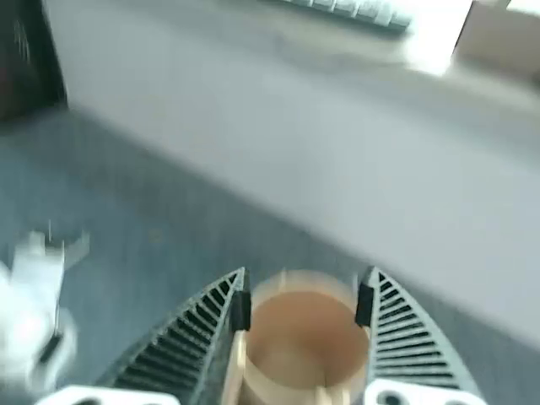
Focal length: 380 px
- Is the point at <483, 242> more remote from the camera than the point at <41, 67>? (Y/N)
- N.
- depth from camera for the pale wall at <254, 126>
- 19.8 inches.
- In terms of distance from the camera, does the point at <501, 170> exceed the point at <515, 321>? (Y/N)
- N.
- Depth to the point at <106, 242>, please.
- 17.4 inches.
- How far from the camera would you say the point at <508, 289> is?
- 17.2 inches.
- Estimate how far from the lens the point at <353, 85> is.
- 15.5 inches.
